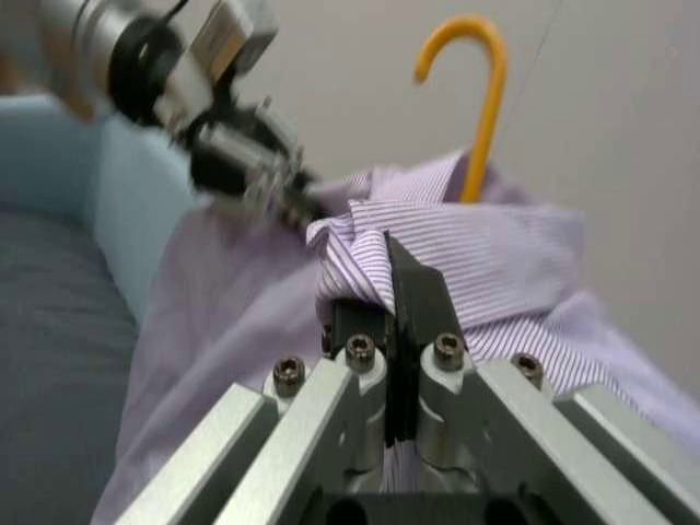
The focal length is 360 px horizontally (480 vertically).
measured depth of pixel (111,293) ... 41.1 inches.
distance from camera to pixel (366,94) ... 31.8 inches.
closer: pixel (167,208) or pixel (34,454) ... Pixel (34,454).
